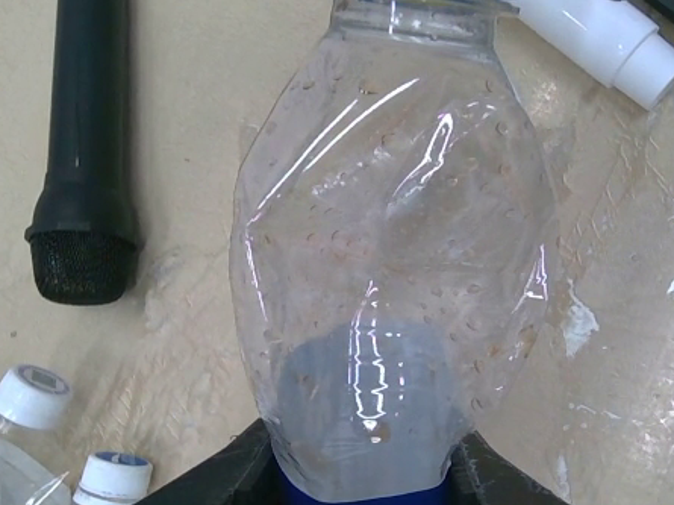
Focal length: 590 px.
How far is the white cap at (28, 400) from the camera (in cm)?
27.1
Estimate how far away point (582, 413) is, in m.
0.265
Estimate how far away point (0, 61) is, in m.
0.346
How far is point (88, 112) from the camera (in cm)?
29.4
